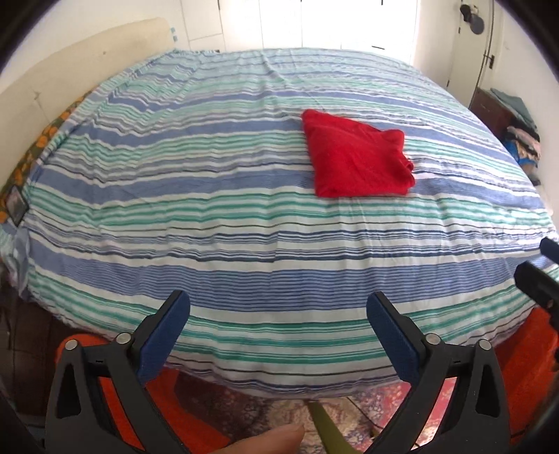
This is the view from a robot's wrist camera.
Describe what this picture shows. A gripper with black fingers is held over a bed with a blue, green and white striped cover, and a folded red piece of clothing lies on it.
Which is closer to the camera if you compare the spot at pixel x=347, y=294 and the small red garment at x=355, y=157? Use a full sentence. Of the spot at pixel x=347, y=294 and the small red garment at x=355, y=157, the camera is closer to the spot at pixel x=347, y=294.
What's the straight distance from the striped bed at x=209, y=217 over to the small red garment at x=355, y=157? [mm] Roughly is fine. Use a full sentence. The direct distance between the striped bed at x=209, y=217 and the small red garment at x=355, y=157 works out to 266 mm.
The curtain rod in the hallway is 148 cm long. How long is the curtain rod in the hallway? 148 cm
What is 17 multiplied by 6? 102
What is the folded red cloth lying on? The striped bed cover
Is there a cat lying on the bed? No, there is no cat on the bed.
